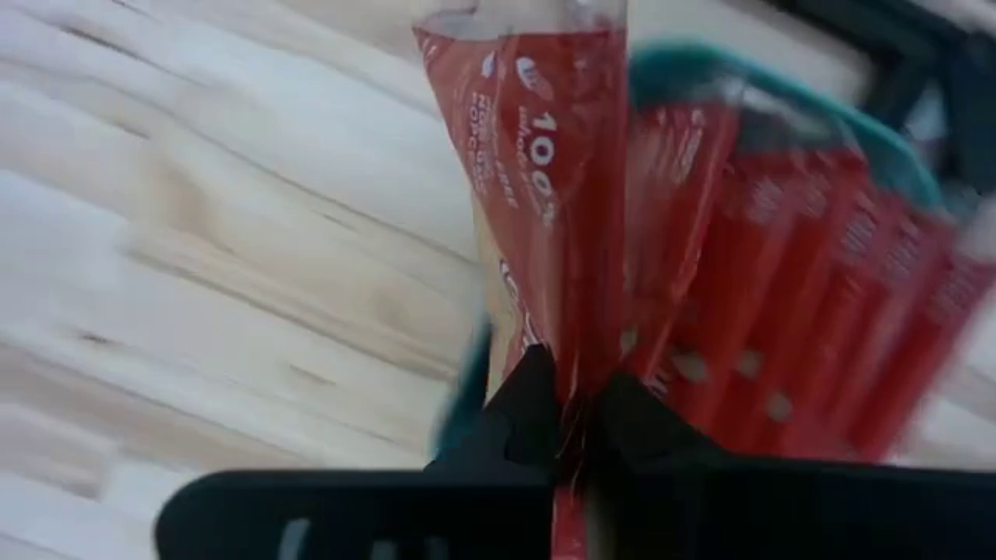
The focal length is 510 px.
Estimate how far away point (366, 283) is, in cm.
27.0
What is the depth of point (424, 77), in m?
0.249
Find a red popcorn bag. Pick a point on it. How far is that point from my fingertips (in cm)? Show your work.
Where the fingertips would meet: at (553, 370), depth ≈ 10.9 cm
Red popcorn bag: at (962, 280), depth ≈ 16.8 cm
Forward = object depth - fingertip depth = 16.8 - 10.9 = 5.9 cm
Right of the fingertips ≈ 14.3 cm
Down from the fingertips ≈ -2.0 cm
Distance = √(forward² + right² + down²) = √(5.9² + 14.3² + (-2.0)²) = 15.6 cm
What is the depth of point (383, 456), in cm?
29.1
